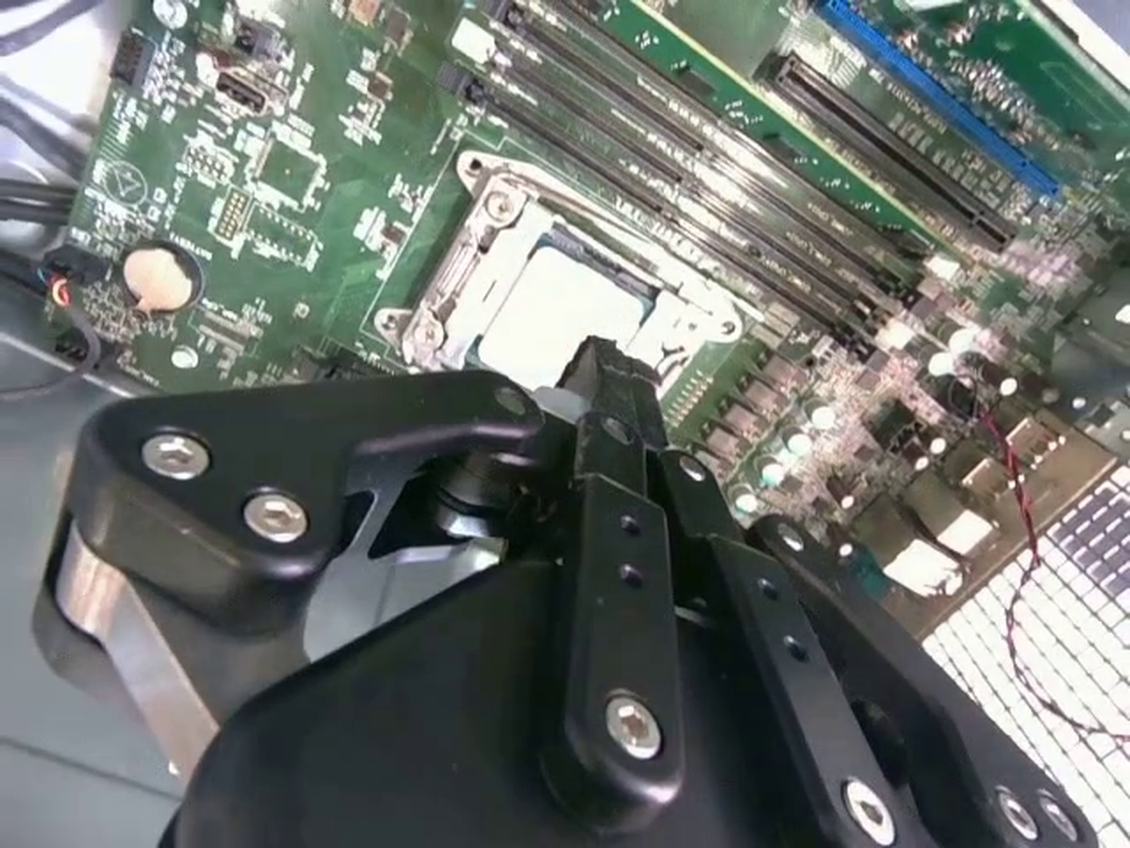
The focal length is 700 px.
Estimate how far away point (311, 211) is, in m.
0.21
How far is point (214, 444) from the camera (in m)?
0.07
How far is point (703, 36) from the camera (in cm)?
19.0
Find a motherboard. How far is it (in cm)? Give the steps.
Pixel: (834, 211)
Opposite edges: (90, 276), (1111, 276)
Apparent size = 1111 - 90 = 1021 px
Physical size ≈ 32.1 cm
Depth = focal length × physical size / apparent size = 700 × 32.1 / 1021 = 22.0 cm
